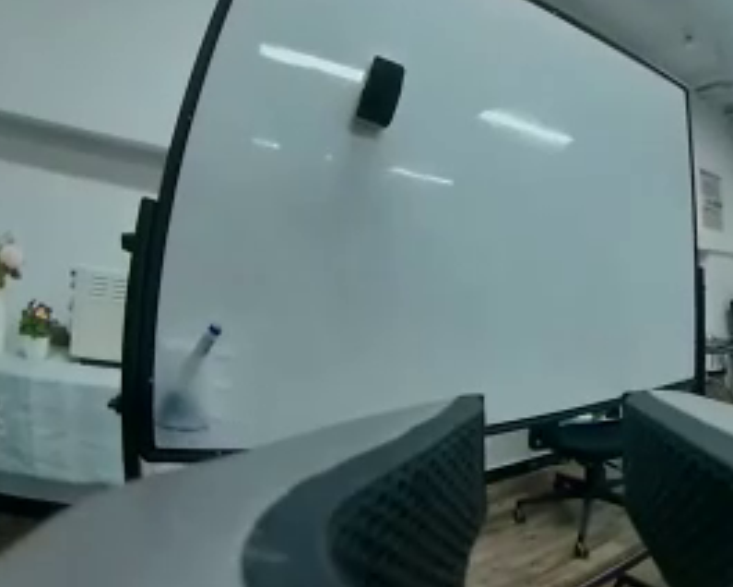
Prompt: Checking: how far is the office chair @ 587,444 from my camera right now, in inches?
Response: 62.5 in.

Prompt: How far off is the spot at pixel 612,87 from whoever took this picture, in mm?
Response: 811 mm.

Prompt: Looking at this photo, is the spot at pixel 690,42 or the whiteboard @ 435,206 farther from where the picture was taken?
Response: The spot at pixel 690,42.

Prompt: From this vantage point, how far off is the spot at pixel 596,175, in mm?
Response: 808 mm.

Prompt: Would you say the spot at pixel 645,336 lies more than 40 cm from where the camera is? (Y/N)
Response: Y.

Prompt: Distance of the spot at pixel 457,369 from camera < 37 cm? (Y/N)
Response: N.

